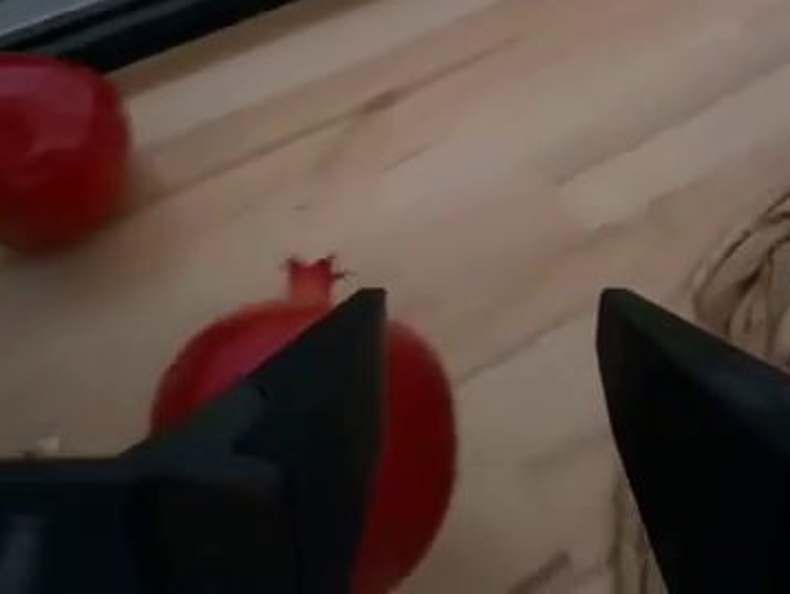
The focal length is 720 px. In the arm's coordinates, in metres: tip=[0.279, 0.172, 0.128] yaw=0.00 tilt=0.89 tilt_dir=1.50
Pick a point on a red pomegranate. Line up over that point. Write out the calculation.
Red pomegranate: pixel (420, 429)
Spot straight below the gripper: (455, 438)
Error right in the image: about -0.009 m
Error up in the image: about 0.001 m
Image right, in the arm's axes = (cos(yaw), sin(yaw)) = (cos(0.00), sin(0.00)) = (1.000, 0.000)
Image up, in the arm's axes = (-sin(yaw), cos(yaw)) = (0.000, 1.000)
Move = error right * image right + error up * image up = -0.009 * (1.000, 0.000) + 0.001 * (0.000, 1.000) = (-0.009, 0.001) m
Goal = tip + move = (0.279, 0.172) + (-0.009, 0.001) = (0.270, 0.173) m
Length of the move = sqrt((-0.009)^2 + 0.001^2) = 0.009 m
Lined up before moving (within 0.02 m)? 0.009 < 0.02, so yes
